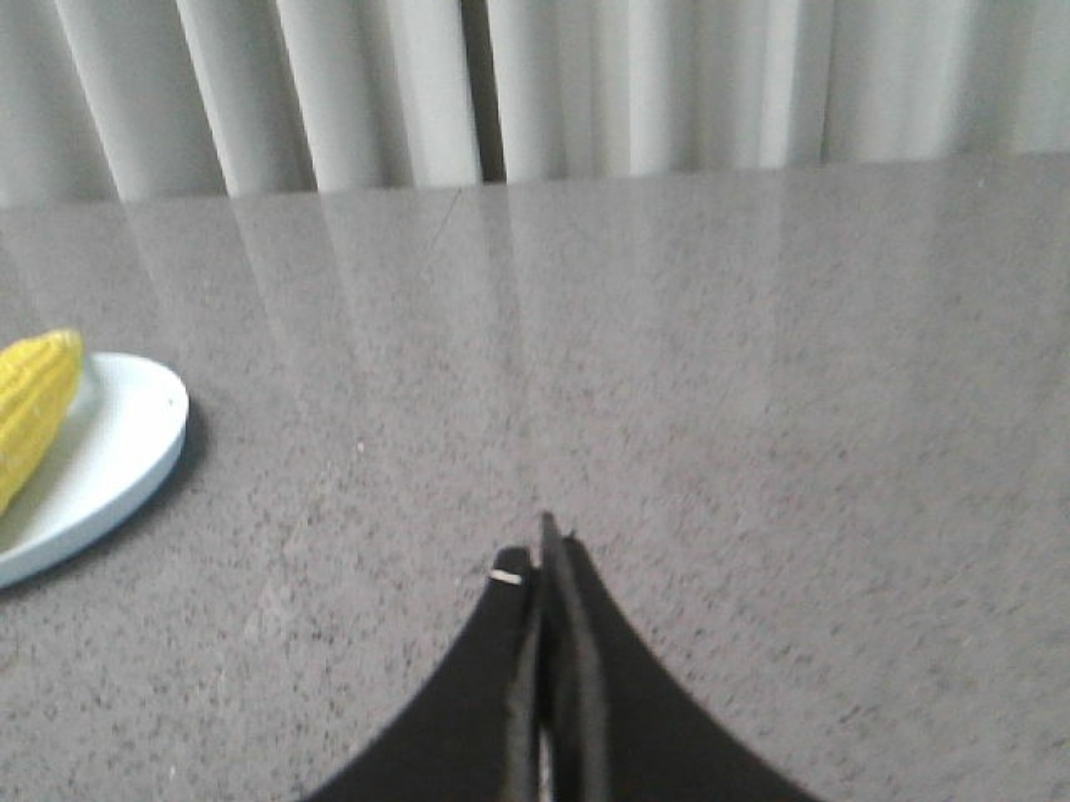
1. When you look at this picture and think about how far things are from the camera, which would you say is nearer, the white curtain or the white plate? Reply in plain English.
That's the white plate.
